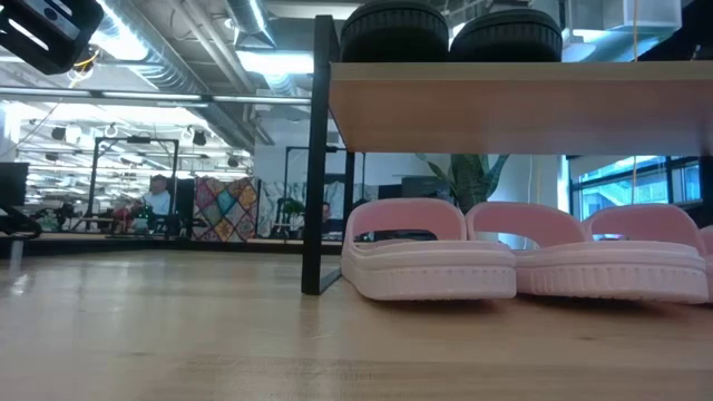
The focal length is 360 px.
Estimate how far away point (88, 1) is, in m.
0.229
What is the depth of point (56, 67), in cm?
20.5
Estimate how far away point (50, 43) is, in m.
0.216
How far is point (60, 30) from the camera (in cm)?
21.5
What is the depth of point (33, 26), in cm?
20.9
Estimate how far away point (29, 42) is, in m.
0.193
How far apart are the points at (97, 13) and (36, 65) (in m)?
0.048
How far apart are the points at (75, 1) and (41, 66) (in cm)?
5.3
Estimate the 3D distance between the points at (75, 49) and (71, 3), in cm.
3.9
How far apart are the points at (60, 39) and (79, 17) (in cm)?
2.2
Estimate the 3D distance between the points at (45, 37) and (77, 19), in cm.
2.1
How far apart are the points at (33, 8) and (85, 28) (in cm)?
2.3
